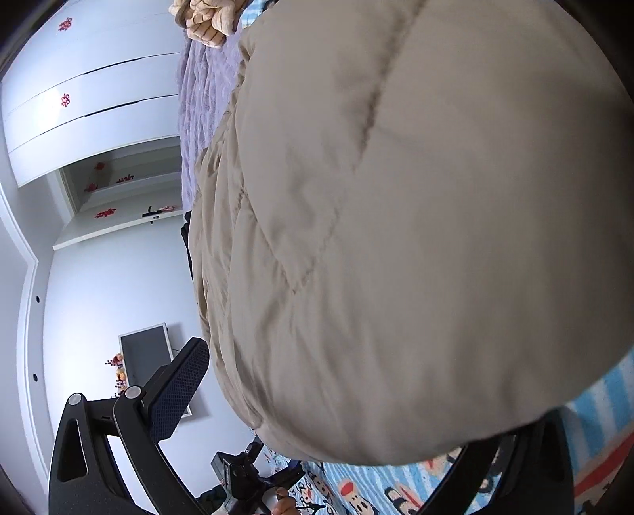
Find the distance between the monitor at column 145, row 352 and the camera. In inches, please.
57.2
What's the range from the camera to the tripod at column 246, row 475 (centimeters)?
26.2
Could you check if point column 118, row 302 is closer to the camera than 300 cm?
yes
